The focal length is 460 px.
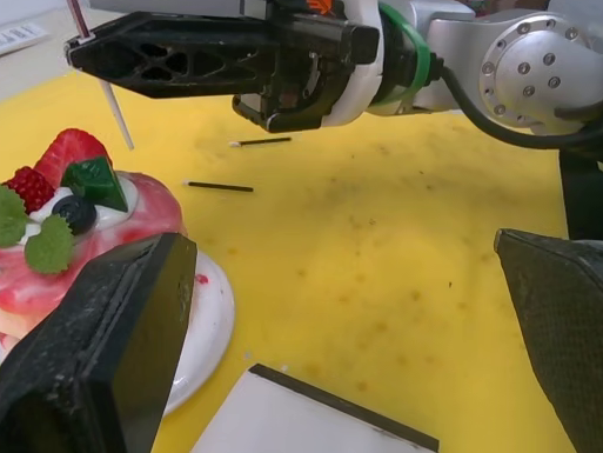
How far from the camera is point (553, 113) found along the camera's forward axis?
0.24m

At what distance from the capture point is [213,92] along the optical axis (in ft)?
0.59

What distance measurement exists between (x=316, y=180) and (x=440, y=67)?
12.8 centimetres

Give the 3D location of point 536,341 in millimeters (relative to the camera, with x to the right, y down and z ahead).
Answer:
(44, 21, 86)

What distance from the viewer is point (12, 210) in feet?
0.52

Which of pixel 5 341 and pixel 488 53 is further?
pixel 488 53

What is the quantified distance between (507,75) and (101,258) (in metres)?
0.22

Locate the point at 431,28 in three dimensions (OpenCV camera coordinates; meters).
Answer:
(0.066, -0.099, 0.227)

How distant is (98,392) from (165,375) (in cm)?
2.3

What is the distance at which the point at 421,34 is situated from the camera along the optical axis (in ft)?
0.74

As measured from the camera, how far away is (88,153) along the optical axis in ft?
0.61

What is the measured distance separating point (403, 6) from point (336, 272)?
0.14 metres

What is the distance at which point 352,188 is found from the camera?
32.4 centimetres

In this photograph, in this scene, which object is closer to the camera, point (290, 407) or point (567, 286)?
point (567, 286)

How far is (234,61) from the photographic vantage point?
173 mm

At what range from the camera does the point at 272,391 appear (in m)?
0.20

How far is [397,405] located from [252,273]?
10.2 cm

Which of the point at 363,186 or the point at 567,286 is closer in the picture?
the point at 567,286

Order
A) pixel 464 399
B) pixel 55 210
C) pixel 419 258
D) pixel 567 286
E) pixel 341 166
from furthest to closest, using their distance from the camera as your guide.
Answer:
pixel 341 166
pixel 419 258
pixel 464 399
pixel 55 210
pixel 567 286

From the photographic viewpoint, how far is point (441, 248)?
0.27 meters

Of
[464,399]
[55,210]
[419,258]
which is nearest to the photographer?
[55,210]

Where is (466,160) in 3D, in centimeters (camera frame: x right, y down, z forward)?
(12.8, -5.2, 35.6)

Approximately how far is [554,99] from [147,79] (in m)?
0.20
